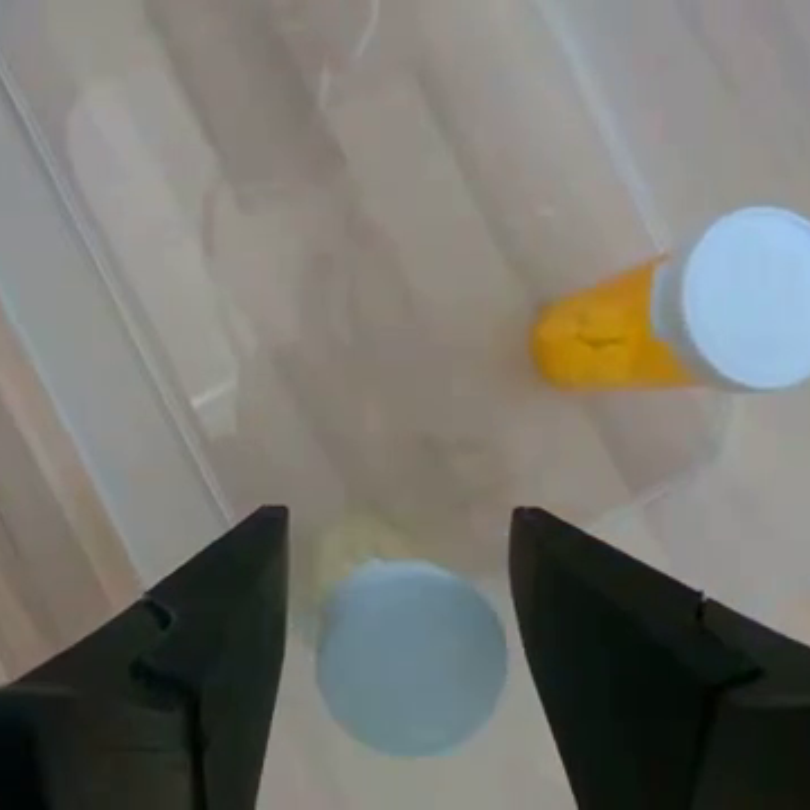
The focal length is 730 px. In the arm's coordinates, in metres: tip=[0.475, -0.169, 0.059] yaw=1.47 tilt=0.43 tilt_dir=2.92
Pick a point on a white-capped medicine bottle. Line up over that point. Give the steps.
White-capped medicine bottle: pixel (408, 653)
Where the gripper would land: (374, 509)
Error right in the image ≈ -0.003 m
Error up in the image ≈ -0.013 m
Image right, in the arm's axes = (cos(yaw), sin(yaw)) = (cos(1.47), sin(1.47)) = (0.101, 0.995)
Image up, in the arm's axes = (-sin(yaw), cos(yaw)) = (-0.995, 0.101)
Move = error right × image right + error up × image up = -0.003 × (0.101, 0.995) + (-0.013) × (-0.995, 0.101) = (0.013, -0.004) m
New position = tip + move = (0.475, -0.169) + (0.013, -0.004) = (0.488, -0.173) m
Distance to move = √(0.013² + (-0.004)²) = 0.014 m
Lined up before moving (within 0.02 m)? 0.014 < 0.02, so yes
